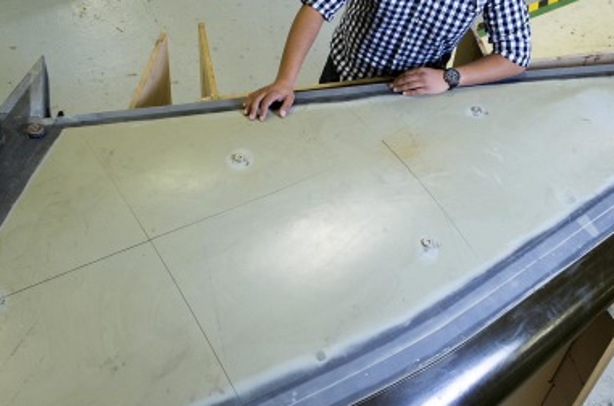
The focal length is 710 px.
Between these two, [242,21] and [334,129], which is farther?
[242,21]

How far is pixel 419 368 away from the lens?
1.43m

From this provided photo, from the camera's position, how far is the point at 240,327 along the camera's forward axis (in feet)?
4.56

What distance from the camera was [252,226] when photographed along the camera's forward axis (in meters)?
1.55

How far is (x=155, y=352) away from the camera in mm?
1327

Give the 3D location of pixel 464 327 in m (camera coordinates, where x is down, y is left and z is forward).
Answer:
(0.25, -0.32, 1.50)

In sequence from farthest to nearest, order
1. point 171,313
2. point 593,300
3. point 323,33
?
point 323,33 → point 593,300 → point 171,313

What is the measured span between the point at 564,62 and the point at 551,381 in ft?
3.07

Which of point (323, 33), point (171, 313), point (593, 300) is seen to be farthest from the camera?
point (323, 33)

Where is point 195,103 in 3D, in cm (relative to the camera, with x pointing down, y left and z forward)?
(-25, 28, 179)

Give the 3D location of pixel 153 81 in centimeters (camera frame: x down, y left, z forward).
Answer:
(-36, 46, 209)

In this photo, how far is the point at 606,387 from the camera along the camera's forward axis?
8.09ft

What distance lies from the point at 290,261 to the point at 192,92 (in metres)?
1.79

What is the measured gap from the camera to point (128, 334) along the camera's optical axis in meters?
1.34

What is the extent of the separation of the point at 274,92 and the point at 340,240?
0.44 m

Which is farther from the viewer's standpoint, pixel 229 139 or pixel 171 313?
pixel 229 139

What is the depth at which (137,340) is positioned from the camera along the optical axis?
52.5 inches

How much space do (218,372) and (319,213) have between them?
447 millimetres

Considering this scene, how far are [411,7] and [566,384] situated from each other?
3.71 ft

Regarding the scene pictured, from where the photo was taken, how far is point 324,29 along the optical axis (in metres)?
3.47

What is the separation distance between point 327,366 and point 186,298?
306mm

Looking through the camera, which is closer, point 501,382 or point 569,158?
point 501,382

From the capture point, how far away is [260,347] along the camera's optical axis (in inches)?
54.2
